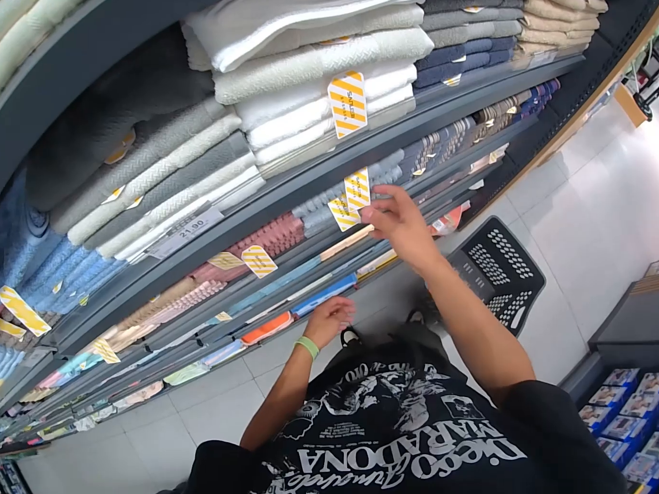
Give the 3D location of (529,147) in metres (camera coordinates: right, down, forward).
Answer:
(0.636, -0.319, 0.748)

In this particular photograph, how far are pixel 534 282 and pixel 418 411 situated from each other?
0.981 metres

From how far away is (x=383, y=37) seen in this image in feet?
0.687

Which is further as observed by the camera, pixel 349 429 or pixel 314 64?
pixel 349 429

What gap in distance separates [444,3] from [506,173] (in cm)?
92.4

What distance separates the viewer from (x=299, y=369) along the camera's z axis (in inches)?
18.86

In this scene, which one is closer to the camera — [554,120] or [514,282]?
[554,120]

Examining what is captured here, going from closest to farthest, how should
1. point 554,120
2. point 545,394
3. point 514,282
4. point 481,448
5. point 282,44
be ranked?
point 282,44, point 481,448, point 545,394, point 554,120, point 514,282

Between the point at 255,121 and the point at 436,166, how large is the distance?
17.74 inches

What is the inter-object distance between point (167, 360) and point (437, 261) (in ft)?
3.103

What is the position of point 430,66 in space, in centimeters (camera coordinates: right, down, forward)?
(11.9, -21.4, 28.8)

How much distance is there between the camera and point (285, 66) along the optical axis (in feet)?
0.631

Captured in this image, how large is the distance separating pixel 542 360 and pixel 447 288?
4.894 ft

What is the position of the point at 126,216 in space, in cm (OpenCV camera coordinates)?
(-20.2, -3.0, 24.2)

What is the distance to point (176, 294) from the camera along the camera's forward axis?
17.82 inches

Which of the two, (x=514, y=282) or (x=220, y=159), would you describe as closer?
(x=220, y=159)

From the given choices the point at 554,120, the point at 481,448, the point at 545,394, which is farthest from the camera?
the point at 554,120

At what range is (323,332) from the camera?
522 mm

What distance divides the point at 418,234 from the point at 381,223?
54 mm

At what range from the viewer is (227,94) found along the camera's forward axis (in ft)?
0.609

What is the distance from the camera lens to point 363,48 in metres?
0.210

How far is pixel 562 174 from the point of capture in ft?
4.765

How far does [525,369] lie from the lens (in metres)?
0.322
